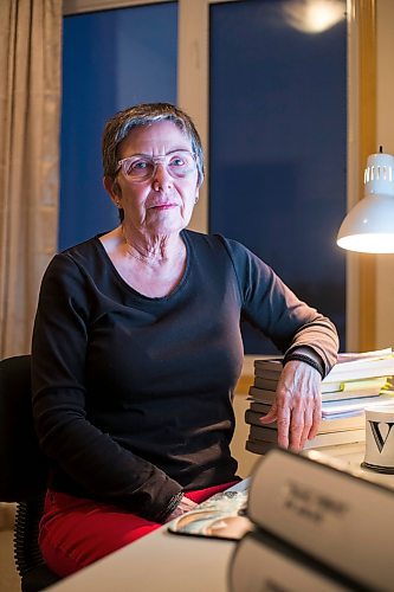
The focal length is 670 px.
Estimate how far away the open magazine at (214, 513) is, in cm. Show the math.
Edges: (168, 531), (248, 492)
Physical span ≈ 10.2 cm
Apparent span = √((248 − 168)² + (531 − 492)²) = 89 px
Distance = focal length × physical span ÷ apparent span = 670 × 10.2 ÷ 89 = 76.8 cm
